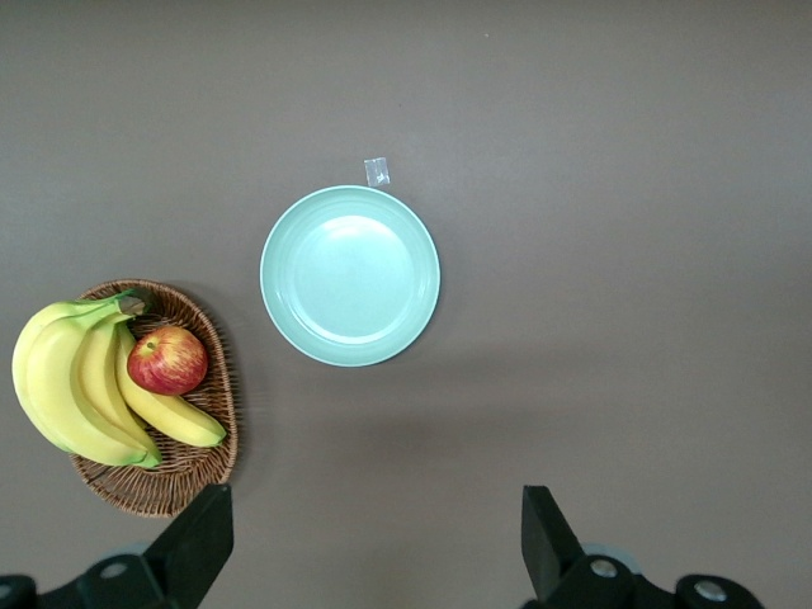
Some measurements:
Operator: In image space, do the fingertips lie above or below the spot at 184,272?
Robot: Below
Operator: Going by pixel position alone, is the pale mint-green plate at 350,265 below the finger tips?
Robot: No
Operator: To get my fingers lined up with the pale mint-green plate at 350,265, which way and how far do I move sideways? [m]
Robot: Left by 0.057 m
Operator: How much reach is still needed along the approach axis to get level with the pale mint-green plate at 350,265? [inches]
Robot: Around 15.6 in
